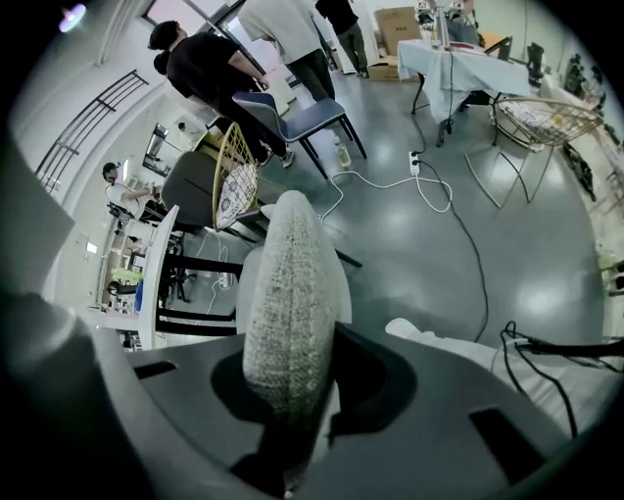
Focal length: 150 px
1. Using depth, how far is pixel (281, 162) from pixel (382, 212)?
123.0 cm
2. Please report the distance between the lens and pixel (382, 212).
83.1 cm
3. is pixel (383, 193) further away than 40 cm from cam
Yes
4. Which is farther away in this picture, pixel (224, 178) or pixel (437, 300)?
Pixel (224, 178)
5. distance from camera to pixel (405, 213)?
76.6 cm
